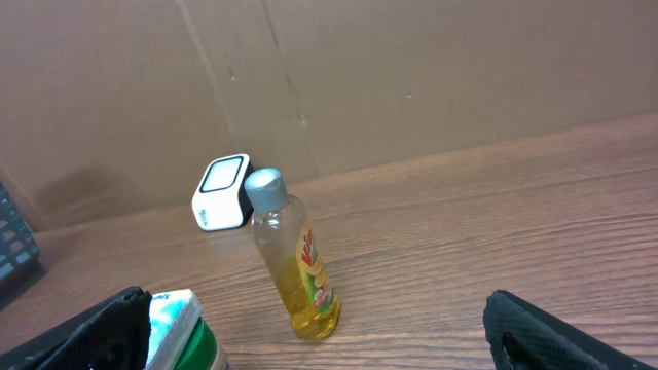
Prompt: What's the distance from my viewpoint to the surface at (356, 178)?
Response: 60.6 cm

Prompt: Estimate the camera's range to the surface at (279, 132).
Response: 63.3 cm

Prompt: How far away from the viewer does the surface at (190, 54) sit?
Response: 59.3 cm

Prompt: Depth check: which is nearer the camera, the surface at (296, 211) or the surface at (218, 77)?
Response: The surface at (296, 211)

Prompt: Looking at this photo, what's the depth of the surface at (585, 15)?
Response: 48.1 cm

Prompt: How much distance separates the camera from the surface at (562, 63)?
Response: 51.1 cm

